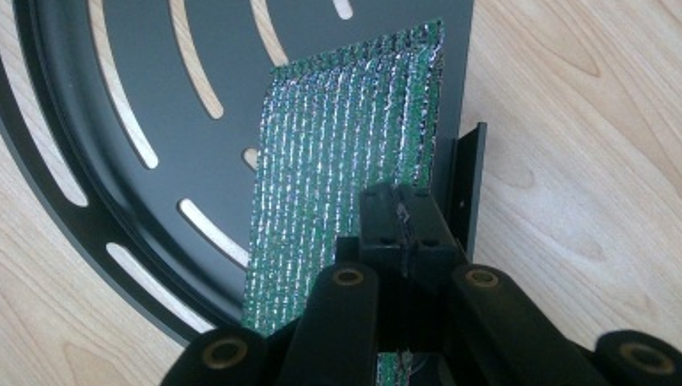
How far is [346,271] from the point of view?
0.076 m

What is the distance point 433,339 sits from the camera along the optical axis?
0.260ft

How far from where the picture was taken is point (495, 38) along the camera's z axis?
0.623ft

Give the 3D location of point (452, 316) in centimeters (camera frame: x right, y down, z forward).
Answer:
(2.1, 2.3, 7.1)

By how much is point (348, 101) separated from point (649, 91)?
0.159 m

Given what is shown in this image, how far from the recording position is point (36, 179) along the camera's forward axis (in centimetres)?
15.4

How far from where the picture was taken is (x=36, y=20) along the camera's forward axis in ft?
0.634

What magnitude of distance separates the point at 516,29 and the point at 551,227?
0.329 ft

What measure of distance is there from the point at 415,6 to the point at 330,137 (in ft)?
0.301

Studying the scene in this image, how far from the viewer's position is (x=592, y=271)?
185 millimetres

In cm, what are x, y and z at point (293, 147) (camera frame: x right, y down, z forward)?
(-2.0, -1.9, 16.5)

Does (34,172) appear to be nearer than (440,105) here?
Yes

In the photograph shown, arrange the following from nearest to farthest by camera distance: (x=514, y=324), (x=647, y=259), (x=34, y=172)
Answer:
1. (x=514, y=324)
2. (x=34, y=172)
3. (x=647, y=259)

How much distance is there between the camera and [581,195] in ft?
0.611

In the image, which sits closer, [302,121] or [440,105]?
[302,121]

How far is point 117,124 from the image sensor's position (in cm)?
19.2

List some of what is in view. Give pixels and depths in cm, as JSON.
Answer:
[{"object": "black tray", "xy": [112, 94], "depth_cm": 19.3}]

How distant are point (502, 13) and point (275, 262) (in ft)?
0.536
